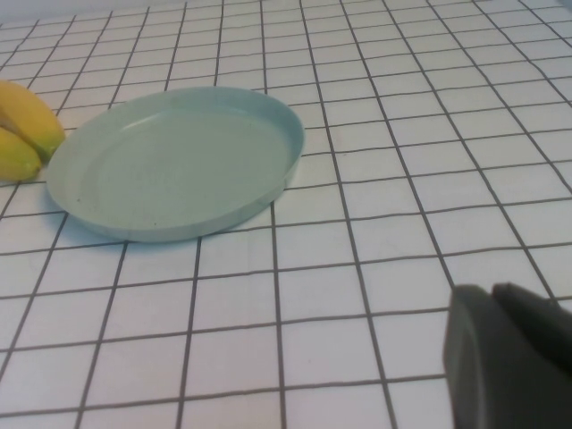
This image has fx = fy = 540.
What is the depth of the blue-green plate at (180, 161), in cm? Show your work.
Physical size ≈ 19.5 cm
Opposite edges: (48, 190), (304, 141)
Size in the image = √((304 − 48)² + (190 − 141)²) = 261 px
Depth = focal length × physical size ÷ size in the image = 540 × 19.5 ÷ 261 = 40.3 cm
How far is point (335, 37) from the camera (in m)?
0.639
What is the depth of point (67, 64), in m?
0.646
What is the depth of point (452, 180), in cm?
39.8
